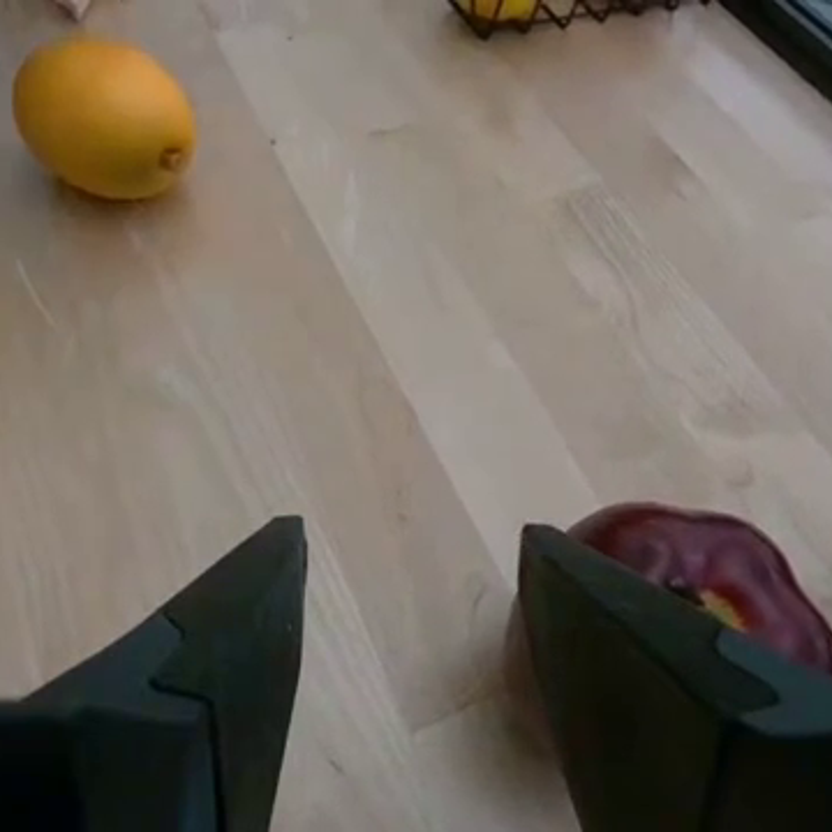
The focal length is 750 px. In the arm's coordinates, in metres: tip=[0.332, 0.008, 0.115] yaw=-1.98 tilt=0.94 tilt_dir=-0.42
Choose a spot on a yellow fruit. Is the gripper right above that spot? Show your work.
Yellow fruit: pixel (105, 119)
Going straight down, the gripper lands at: (378, 725)
Offset right in the image ~ -0.101 m
Offset up in the image ~ 0.201 m
Image right, in the arm's axes = (cos(yaw), sin(yaw)) = (cos(-1.98), sin(-1.98)) = (-0.398, -0.917)
Image up, in the arm's axes = (-sin(yaw), cos(yaw)) = (0.917, -0.398)
Move = offset right * image right + offset up * image up = -0.101 * (-0.398, -0.917) + 0.201 * (0.917, -0.398) = (0.225, 0.013) m
Target = tip + move = (0.332, 0.008) + (0.225, 0.013) = (0.557, 0.021) m
Length of the move = sqrt(0.225**2 + 0.013**2) = 0.225 m
Lined up (within 0.02 m)? 0.225 >= 0.02, so no
